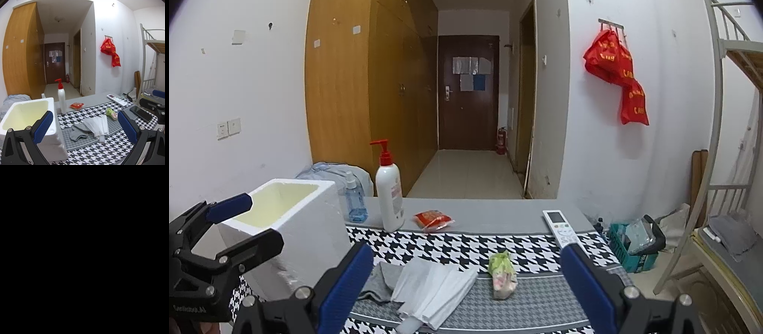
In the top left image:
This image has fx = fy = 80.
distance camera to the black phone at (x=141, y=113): 34.7 centimetres
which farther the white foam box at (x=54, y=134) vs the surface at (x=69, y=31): the surface at (x=69, y=31)
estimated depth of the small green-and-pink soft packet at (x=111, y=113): 36.5 centimetres
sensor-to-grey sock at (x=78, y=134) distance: 26.3 centimetres
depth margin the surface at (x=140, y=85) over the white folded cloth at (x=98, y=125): 86.7 centimetres
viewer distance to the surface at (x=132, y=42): 165.9 centimetres
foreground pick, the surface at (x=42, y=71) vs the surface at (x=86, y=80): the surface at (x=86, y=80)
